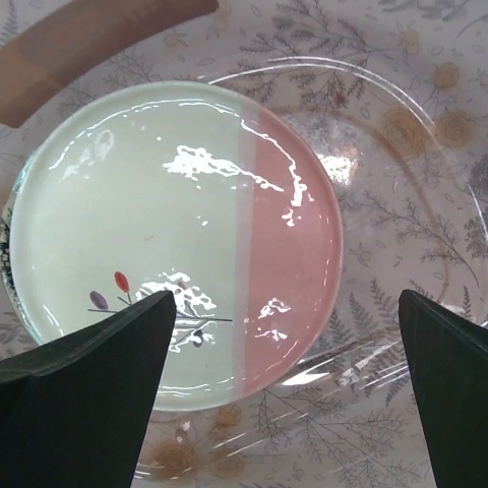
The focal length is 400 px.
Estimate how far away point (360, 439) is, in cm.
31.2
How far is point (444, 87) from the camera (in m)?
0.293
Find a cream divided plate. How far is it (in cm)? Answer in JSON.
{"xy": [174, 187], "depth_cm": 25.1}
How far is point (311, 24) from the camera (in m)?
0.285
